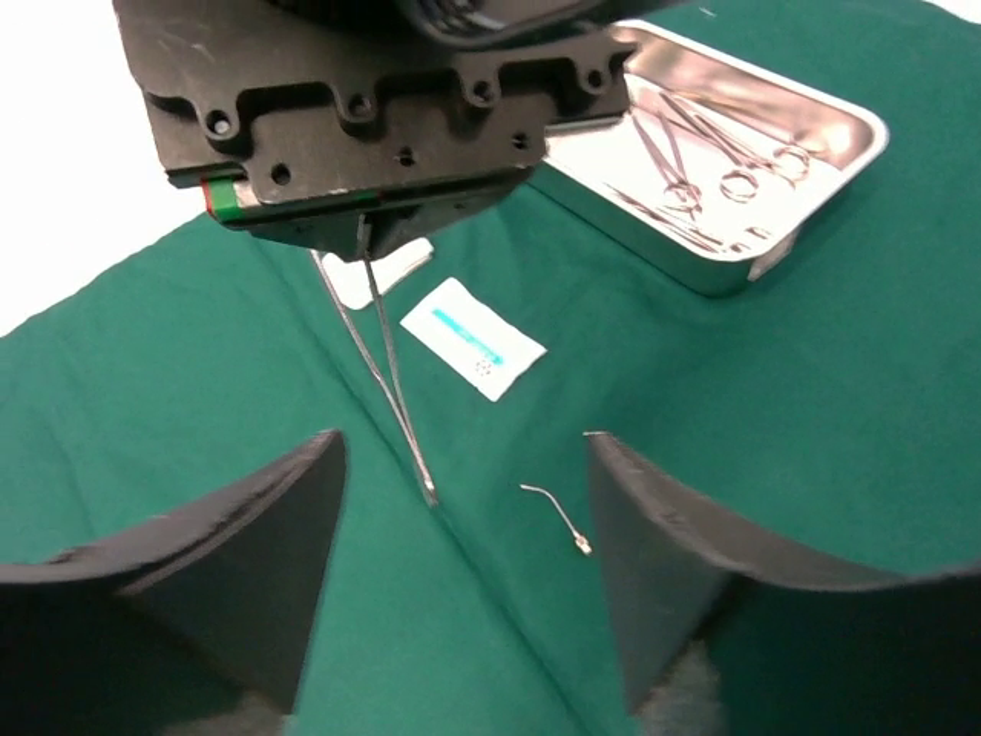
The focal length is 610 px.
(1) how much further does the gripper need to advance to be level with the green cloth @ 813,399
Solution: about 5 in
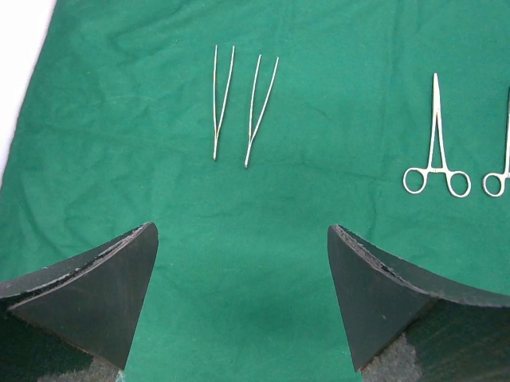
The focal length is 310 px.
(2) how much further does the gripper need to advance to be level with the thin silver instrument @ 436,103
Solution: about 9 in
